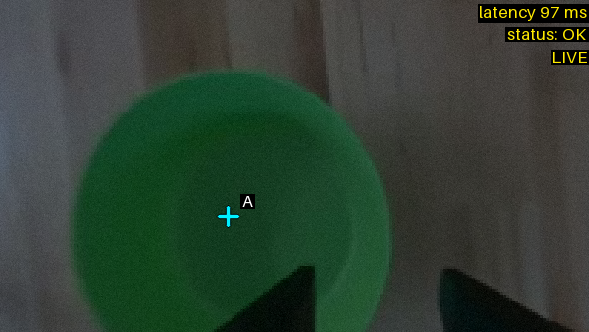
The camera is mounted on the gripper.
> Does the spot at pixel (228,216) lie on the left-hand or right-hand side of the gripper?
Looks like left.
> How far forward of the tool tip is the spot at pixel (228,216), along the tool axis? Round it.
The spot at pixel (228,216): 9cm.
